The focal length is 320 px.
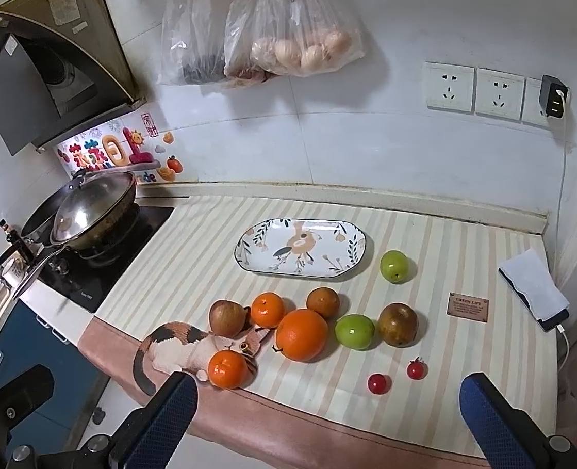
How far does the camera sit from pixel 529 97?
393 millimetres

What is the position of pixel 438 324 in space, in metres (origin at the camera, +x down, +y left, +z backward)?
(0.142, -0.243, -0.463)

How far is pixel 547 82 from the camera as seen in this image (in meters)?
0.334

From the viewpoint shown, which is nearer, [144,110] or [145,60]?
[145,60]

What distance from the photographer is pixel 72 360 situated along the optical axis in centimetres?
120.6

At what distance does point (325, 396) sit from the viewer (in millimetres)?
426

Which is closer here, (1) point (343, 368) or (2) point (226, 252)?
(1) point (343, 368)

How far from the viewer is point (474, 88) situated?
43.9cm

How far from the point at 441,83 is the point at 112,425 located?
6.010 ft

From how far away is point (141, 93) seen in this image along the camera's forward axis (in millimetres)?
758

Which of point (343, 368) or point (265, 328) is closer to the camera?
point (343, 368)

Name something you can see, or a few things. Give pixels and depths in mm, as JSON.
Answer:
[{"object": "green apple", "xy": [354, 332], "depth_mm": 450}, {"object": "brown round fruit", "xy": [398, 324], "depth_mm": 431}, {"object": "small brown label", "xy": [467, 305], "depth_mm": 473}, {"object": "large orange", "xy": [302, 335], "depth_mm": 449}, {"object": "oval patterned plate", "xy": [301, 248], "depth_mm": 662}, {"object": "lidded wok", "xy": [93, 212], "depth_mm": 748}]

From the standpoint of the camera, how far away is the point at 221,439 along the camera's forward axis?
0.435 meters

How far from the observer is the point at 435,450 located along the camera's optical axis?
0.320 meters

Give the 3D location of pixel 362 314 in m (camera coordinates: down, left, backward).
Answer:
(0.134, -0.124, -0.516)

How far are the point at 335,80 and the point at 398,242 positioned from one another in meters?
0.346

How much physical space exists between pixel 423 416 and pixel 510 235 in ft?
1.413

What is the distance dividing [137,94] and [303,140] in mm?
498
